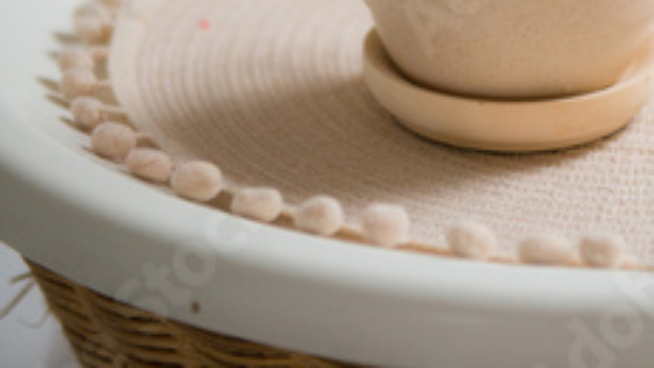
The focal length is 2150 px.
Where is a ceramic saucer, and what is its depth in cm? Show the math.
Location: (513, 111)
Endpoints: (383, 106), (649, 97)
Apparent span = √((649 - 383)² + (106 - 97)²) = 266 px
Actual span ≈ 7.4 cm
Distance = focal length × actual span / apparent span = 2150 × 7.4 / 266 = 59.8 cm
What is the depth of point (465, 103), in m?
0.594
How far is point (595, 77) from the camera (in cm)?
60.3
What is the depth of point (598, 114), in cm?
60.3
